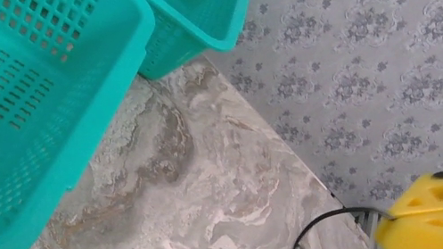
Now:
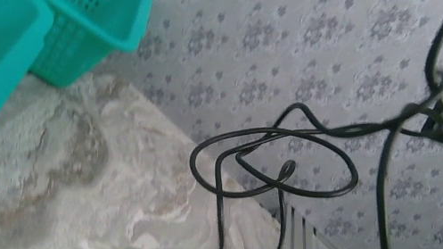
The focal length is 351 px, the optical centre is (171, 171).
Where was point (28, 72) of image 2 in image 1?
hidden
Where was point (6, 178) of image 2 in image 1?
[100, 174]
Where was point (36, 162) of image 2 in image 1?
[127, 159]
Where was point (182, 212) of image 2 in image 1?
[261, 215]
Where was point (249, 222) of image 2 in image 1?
[330, 228]
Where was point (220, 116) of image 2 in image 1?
[311, 109]
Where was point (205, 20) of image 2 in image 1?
[307, 6]
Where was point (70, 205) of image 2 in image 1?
[156, 204]
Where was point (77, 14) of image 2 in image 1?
[177, 14]
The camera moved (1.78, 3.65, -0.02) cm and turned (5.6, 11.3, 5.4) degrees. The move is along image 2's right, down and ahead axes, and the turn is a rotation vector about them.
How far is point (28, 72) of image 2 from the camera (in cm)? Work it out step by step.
Same point in image 1: hidden, so can't triangulate
Depth ≈ 39.6 cm
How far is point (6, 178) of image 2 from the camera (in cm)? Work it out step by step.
Same point in image 1: (100, 174)
Lens distortion: small
Corrected for the turn = (100, 174) rotated by (-5.6, -11.3, -5.4) degrees = (26, 220)
Disparity in y = 220 - 178 = 42 px
Pixels from centre = 220 - 171 = 49 px
Depth = (focal length * move down - pixels from centre * move ahead) / disparity = (351 * 3.65 - 49 * (-0.02)) / 42 = (1281.15 - (-0.98)) / 42 = 1282.13 / 42 = 30.5 cm
